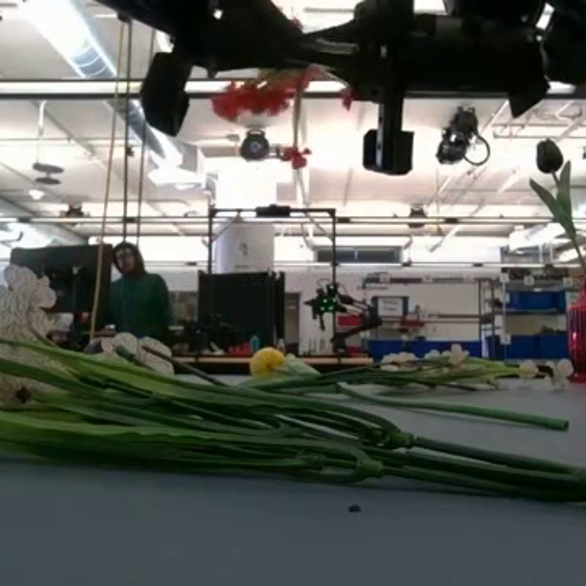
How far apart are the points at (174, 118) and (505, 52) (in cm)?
25.8
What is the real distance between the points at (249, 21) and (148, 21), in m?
0.077
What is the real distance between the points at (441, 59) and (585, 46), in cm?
11.4
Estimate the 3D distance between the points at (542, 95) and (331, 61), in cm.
17.8
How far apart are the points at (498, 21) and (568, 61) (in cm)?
6.5
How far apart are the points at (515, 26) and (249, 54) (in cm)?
21.1
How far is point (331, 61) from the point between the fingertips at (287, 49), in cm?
3.3
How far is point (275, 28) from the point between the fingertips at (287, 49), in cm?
3.5
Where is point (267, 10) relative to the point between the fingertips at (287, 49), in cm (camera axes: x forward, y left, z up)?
0.7, 1.5, 3.2
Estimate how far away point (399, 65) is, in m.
0.400
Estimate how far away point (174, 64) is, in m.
0.357
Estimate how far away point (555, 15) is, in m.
0.415
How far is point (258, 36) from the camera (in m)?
0.389
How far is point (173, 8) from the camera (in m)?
0.359
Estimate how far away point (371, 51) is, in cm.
45.7
